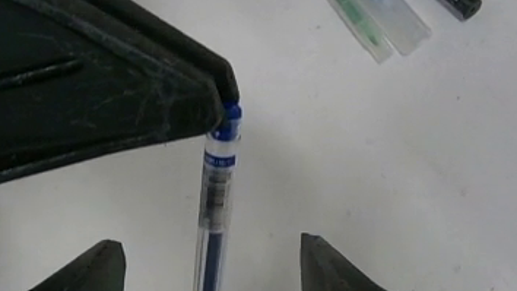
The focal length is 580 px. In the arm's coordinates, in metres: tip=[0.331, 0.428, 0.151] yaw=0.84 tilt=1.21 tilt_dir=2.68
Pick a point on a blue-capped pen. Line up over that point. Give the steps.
Blue-capped pen: at (221, 146)
Where the gripper would land: (381, 278)
Error right in the picture ≈ 0.007 m (measured parallel to the ground, though from here the point appears left of the landing spot)
Error up in the picture ≈ 0.025 m
Picture right, in the arm's axes = (cos(yaw), sin(yaw)) = (cos(0.84), sin(0.84)) = (0.667, 0.745)
Picture up, in the arm's axes = (-sin(yaw), cos(yaw)) = (-0.745, 0.667)
Move = error right * picture right + error up * picture up = 0.007 * (0.667, 0.745) + 0.025 * (-0.745, 0.667) = (-0.014, 0.022) m
New position = tip + move = (0.331, 0.428) + (-0.014, 0.022) = (0.317, 0.450) m
Length of the move = sqrt((-0.014)^2 + 0.022^2) = 0.026 m
Lined up already (within 0.02 m)? 0.026 >= 0.02, so no
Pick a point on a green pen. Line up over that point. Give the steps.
Green pen: at (348, 3)
Where the gripper would land: (381, 278)
Error right in the picture ≈ -0.002 m
Error up in the picture ≈ 0.125 m
Picture right, in the arm's axes = (cos(yaw), sin(yaw)) = (cos(0.84), sin(0.84)) = (0.667, 0.745)
Picture up, in the arm's axes = (-sin(yaw), cos(yaw)) = (-0.745, 0.667)
Move = error right * picture right + error up * picture up = -0.002 * (0.667, 0.745) + 0.125 * (-0.745, 0.667) = (-0.094, 0.082) m
New position = tip + move = (0.331, 0.428) + (-0.094, 0.082) = (0.237, 0.510) m
Length of the move = sqrt((-0.094)^2 + 0.082^2) = 0.125 m
Lined up already (within 0.02 m)? 0.125 >= 0.02, so no
